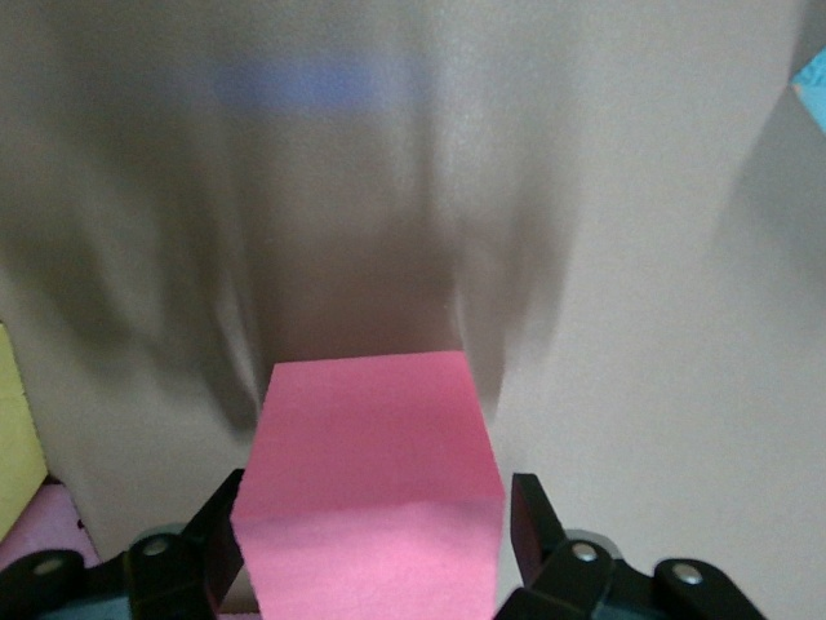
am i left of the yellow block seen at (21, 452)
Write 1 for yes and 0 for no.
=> 0
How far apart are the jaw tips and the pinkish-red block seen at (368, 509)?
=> Estimated at 63 millimeters.
